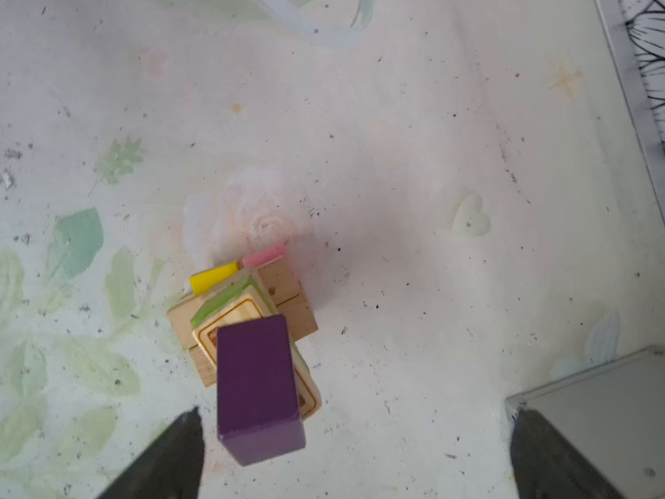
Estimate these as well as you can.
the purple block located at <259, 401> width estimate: 29 millimetres
